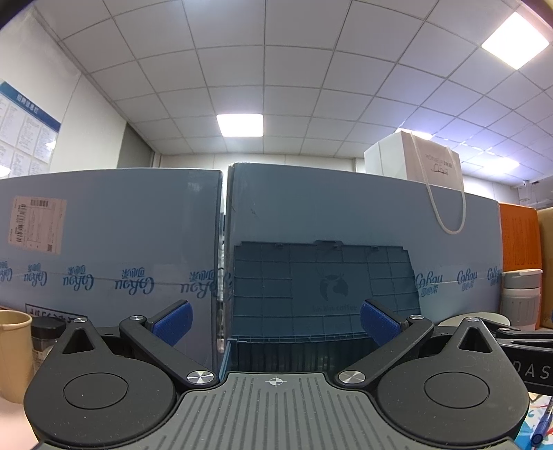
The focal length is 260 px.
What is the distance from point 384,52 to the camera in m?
1.632

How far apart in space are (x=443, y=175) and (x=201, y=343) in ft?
1.407

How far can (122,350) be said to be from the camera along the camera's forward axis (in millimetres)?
80

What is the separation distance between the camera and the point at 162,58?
1.739m

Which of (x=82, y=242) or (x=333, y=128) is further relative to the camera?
(x=333, y=128)

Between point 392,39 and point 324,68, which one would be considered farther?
point 324,68

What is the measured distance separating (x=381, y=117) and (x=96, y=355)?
336.2 cm

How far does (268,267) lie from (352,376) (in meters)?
0.198

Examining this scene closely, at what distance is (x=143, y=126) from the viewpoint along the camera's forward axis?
2989 millimetres

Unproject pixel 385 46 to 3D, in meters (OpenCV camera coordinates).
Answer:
(0.895, -1.595, 1.563)

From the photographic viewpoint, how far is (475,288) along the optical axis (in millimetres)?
310

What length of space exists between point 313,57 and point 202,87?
1166mm

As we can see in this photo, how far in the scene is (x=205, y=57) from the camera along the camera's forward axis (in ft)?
5.944

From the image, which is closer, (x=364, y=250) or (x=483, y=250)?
(x=364, y=250)

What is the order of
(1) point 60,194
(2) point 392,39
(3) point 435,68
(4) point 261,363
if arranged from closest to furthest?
1. (4) point 261,363
2. (1) point 60,194
3. (2) point 392,39
4. (3) point 435,68

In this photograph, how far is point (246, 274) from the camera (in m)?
0.251

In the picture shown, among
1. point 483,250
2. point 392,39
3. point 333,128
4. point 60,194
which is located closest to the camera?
point 60,194

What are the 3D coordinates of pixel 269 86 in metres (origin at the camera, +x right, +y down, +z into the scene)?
(-0.080, -1.556, 2.304)

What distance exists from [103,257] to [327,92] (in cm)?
271.7

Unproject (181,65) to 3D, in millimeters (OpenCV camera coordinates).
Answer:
(-891, -1609, 1885)

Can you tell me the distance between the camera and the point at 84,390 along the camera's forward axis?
0.143 feet

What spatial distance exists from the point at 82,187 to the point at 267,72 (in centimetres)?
235.8

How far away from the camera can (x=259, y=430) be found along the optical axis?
4.4 cm
